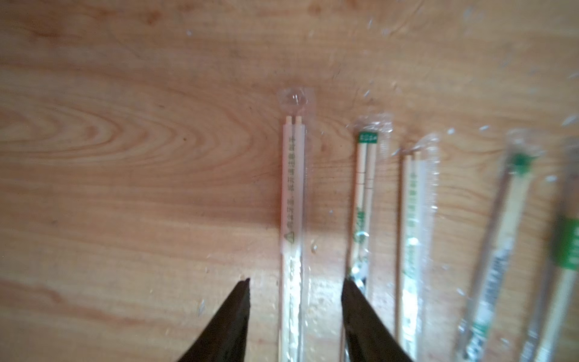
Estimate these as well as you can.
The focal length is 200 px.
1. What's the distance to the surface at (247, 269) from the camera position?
134 mm
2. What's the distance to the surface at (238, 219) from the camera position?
131 mm
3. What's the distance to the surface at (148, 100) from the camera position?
127 mm
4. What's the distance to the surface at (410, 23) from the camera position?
116 mm
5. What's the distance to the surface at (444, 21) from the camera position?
114 mm
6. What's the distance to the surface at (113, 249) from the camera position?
138 mm
